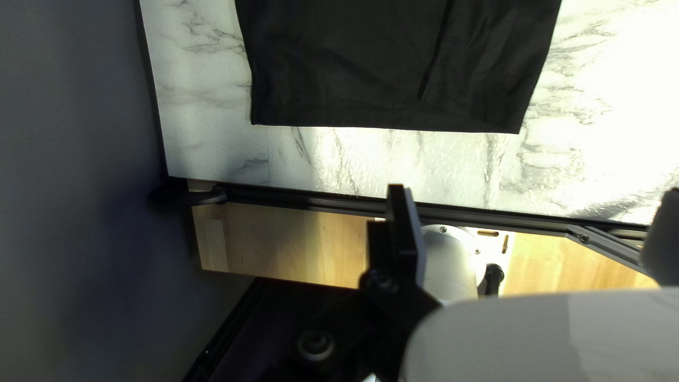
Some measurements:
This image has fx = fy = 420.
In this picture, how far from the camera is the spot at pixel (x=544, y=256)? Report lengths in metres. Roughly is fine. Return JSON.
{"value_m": 0.56}

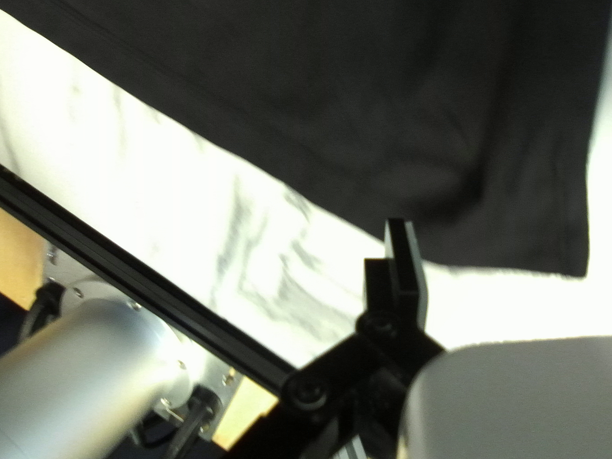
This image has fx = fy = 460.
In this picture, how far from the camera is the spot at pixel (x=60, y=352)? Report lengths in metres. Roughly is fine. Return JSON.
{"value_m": 0.30}

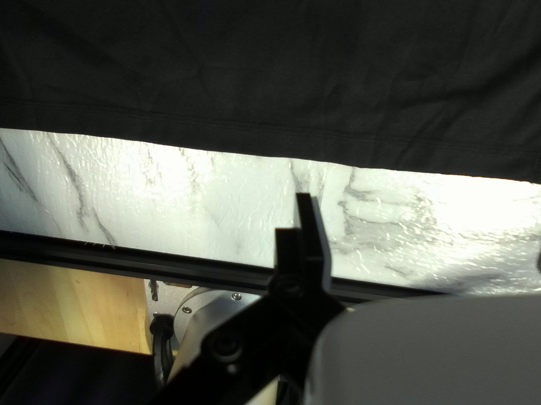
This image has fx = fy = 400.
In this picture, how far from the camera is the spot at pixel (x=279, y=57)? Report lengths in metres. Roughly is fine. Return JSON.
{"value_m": 0.27}

